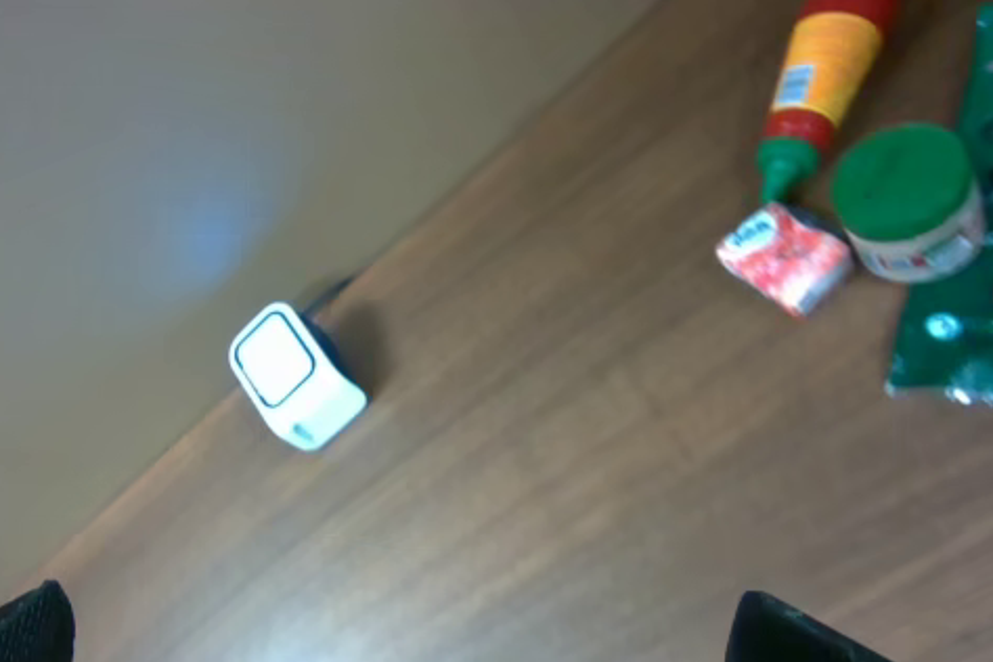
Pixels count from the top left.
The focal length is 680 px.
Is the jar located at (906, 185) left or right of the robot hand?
Right

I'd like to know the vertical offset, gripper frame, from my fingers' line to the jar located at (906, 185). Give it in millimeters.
Up: 8 mm

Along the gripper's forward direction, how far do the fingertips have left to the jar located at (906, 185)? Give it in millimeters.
330 mm

